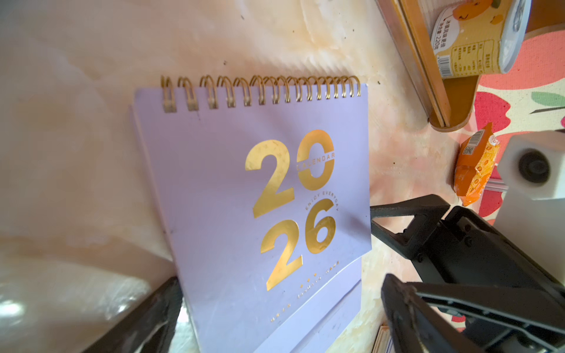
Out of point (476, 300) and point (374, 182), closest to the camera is point (476, 300).
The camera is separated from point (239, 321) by 4 inches.
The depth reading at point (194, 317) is 4 inches.
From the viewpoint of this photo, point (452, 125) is 10 inches away.
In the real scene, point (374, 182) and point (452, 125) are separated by 6 inches, point to point.
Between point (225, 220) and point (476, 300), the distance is 6 inches.
